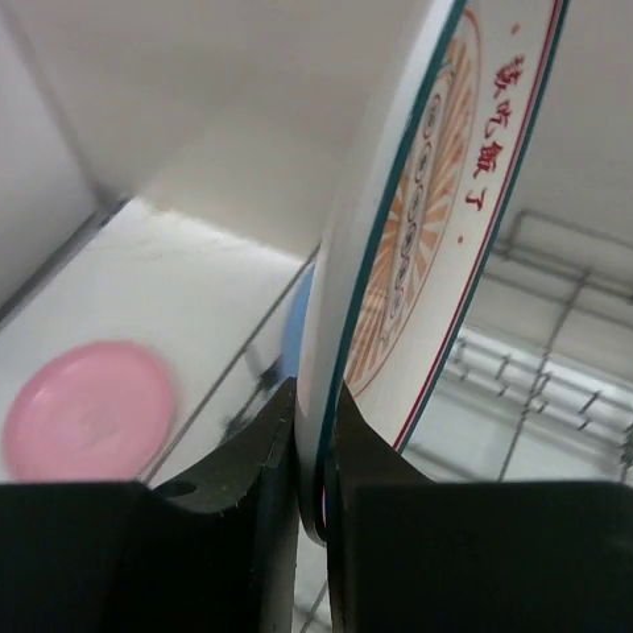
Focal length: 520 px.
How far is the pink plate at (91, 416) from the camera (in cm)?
62.8
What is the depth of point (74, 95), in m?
0.705
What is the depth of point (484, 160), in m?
0.181
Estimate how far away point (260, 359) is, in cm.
64.6
